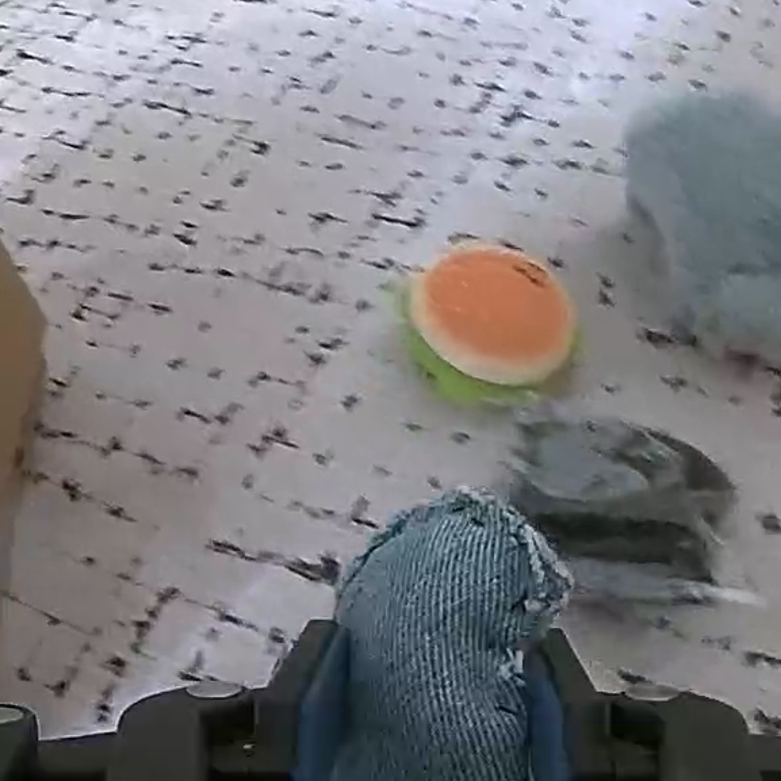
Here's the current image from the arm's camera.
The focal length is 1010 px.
Question: Viewed in portrait after an anticlockwise quarter-turn, does the fluffy grey-blue plush at (x=747, y=217) lie toward the bottom or top?
Answer: Top.

Question: In a horizontally flipped, selfie-style version of this photo, is the fluffy grey-blue plush at (x=747, y=217) on the left or right?
Answer: Left.

